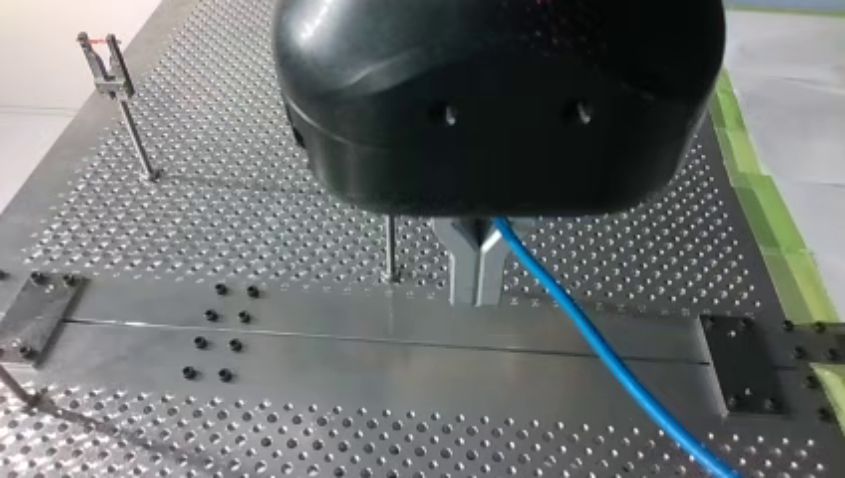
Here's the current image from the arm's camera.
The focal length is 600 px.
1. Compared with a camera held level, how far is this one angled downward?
46°.
